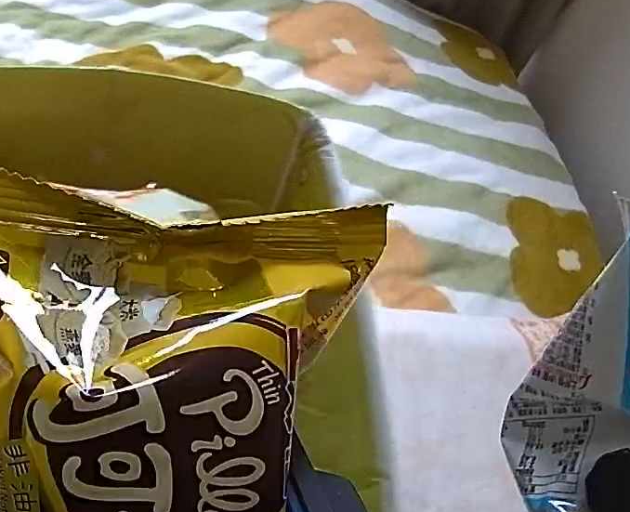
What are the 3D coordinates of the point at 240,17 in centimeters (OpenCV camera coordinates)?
(-11.3, -42.4, 95.4)

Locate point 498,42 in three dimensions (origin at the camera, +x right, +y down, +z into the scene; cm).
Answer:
(52.5, -56.1, 142.3)

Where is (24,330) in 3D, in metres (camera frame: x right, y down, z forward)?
(-0.044, 0.011, 0.080)

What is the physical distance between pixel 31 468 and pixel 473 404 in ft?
1.374

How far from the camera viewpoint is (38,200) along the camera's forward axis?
0.303 ft

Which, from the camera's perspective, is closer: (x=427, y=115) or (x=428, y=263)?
(x=428, y=263)

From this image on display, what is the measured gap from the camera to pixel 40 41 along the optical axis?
0.745m

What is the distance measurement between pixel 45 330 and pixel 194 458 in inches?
1.21

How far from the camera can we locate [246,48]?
906 mm

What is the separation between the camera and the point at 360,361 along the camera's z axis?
0.882 feet

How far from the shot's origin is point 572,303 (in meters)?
0.865

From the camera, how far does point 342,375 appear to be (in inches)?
11.00

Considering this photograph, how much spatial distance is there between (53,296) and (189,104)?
266 millimetres

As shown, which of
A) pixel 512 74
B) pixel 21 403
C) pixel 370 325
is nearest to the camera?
pixel 21 403

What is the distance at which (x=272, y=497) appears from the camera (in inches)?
3.29

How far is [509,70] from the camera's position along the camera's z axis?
4.173 feet

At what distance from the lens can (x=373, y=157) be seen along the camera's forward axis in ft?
2.829

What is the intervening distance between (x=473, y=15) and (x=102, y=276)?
152.8cm

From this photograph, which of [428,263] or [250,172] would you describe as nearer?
[250,172]

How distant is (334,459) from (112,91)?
238 mm

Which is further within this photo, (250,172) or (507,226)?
(507,226)

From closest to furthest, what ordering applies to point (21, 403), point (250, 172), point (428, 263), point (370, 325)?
point (21, 403) < point (370, 325) < point (250, 172) < point (428, 263)

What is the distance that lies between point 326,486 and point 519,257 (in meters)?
0.851
